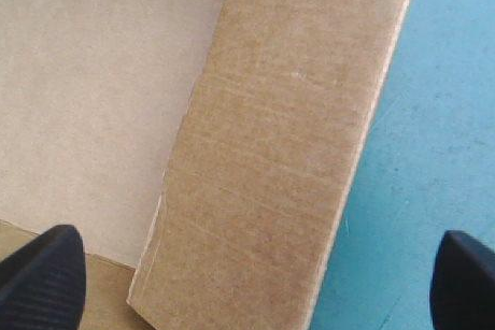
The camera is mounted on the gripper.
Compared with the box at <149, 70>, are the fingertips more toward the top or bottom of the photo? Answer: Bottom.
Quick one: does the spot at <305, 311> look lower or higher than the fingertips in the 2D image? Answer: Lower.
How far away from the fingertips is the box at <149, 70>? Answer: 22.0 centimetres.
